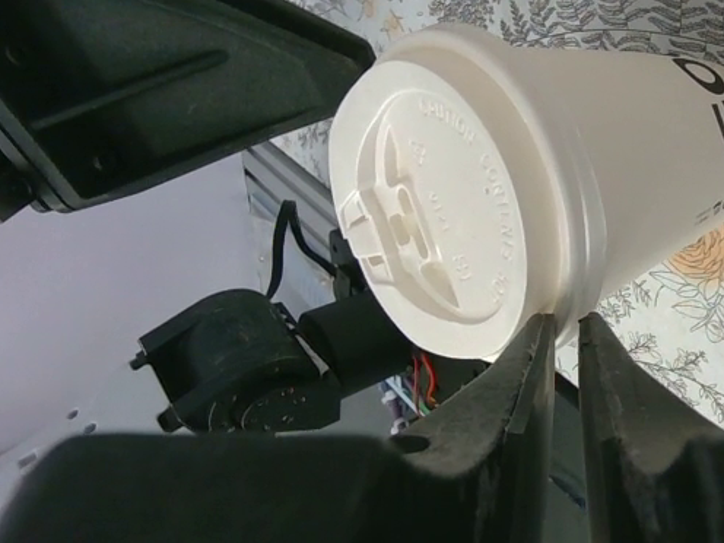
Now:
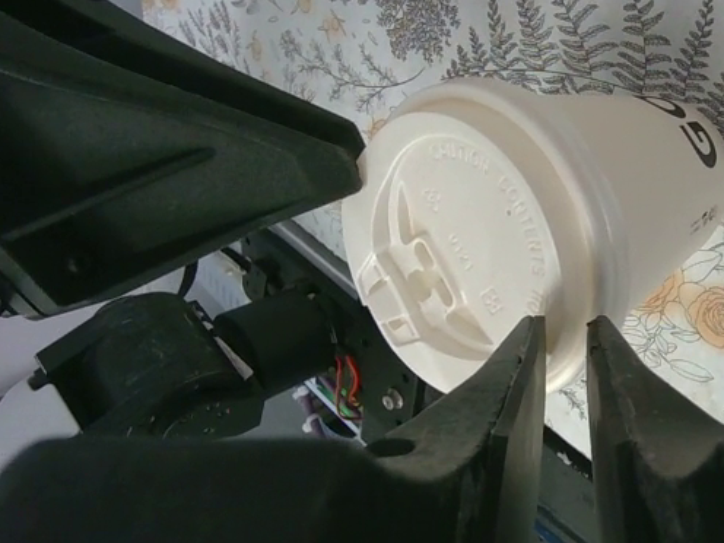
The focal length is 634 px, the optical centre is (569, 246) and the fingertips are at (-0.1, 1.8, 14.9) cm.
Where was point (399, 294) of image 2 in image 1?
[378, 233]
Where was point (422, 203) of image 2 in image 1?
[408, 153]
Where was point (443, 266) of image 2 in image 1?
[422, 219]
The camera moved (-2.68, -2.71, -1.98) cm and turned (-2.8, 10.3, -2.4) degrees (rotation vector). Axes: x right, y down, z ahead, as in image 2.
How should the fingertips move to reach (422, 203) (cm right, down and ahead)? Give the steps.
Match in image 1: (408, 153)
Lens distortion: small
With the camera's turn undone = (408, 153) rotated by (2.8, -10.3, 2.4) degrees = (282, 104)
Parallax in x = 282 - 422 = -140 px
Pixels from centre = 282 - 569 = -287 px
Depth = (focal length * move right - pixels from centre * move ahead) / parallax = (634 * (-2.68) - (-287) * (-1.98)) / (-140) = (-1699.12 - 568.26) / (-140) = -2267.38 / (-140) = 16.2 cm
Right of the camera = (x - centre x) * depth / focal length = (422 - 569) * 16.2 / 634 = -3.8 cm
Down from the camera = (y - centre y) * depth / focal length = (203 - 246) * 16.2 / 634 = -1.1 cm
Offset = (right, down, depth) - fingertips = (-3.8, -1.1, 16.2) - (-0.1, 1.8, 14.9) = (-3.7, -2.9, 1.3) cm
Between the fingers? no
